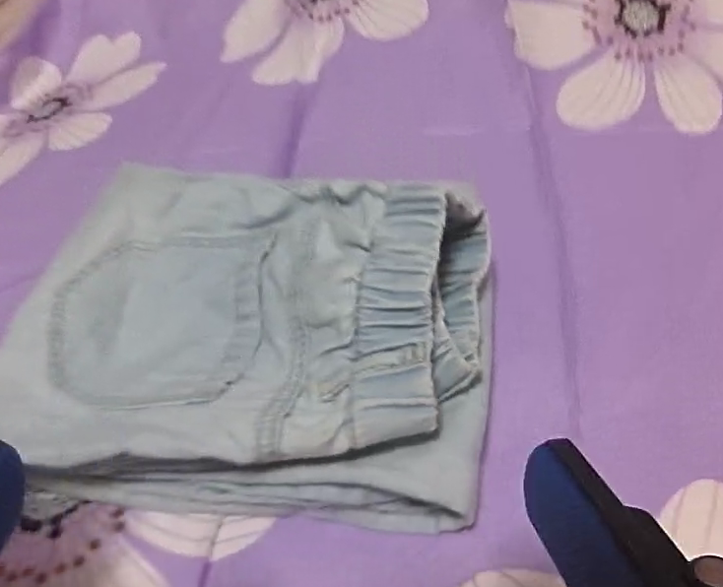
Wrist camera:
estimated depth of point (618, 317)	28.4 centimetres
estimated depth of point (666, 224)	32.2 centimetres
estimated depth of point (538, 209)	34.8 centimetres
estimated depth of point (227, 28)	58.2 centimetres
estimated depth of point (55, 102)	58.4 centimetres
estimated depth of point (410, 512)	23.5 centimetres
